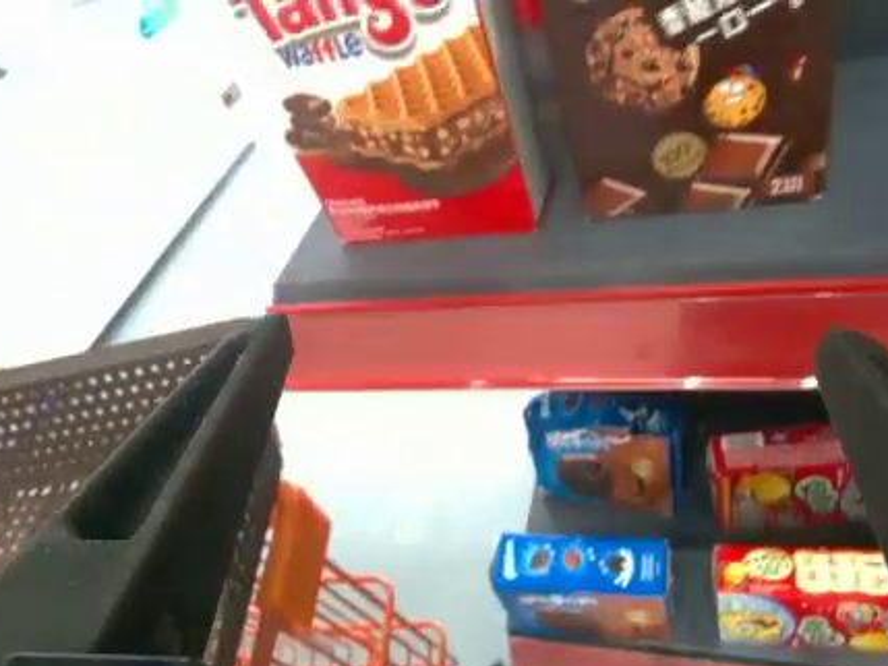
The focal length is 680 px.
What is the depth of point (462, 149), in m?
0.26
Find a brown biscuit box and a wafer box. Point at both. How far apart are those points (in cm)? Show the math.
Brown biscuit box: at (694, 75), depth ≈ 22.6 cm
Wafer box: at (408, 135), depth ≈ 26.5 cm
Difference in the image plane ≈ 10.1 cm
Depth difference = 26.5 - 22.6 = 3.9 cm
Distance = sqrt(difference in the image plane^2 + depth difference^2) = sqrt(10.1^2 + 3.9^2) = 10.8 cm
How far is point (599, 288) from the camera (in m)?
0.26
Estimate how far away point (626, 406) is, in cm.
60.6
